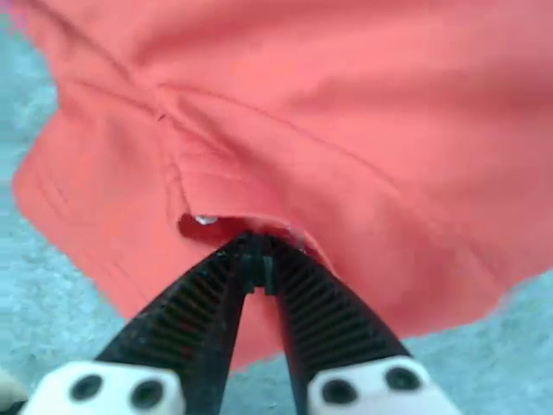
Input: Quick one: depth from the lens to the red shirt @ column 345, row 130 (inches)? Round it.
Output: ~5 inches.
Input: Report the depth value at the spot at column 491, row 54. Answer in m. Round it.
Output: ~0.12 meters.
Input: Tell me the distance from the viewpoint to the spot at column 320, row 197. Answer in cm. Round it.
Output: ~14 centimeters.
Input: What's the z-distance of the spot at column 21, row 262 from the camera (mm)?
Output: ~144 millimeters.
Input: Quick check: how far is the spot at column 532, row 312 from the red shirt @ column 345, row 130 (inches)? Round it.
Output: ~5 inches.
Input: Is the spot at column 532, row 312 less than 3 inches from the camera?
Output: No.
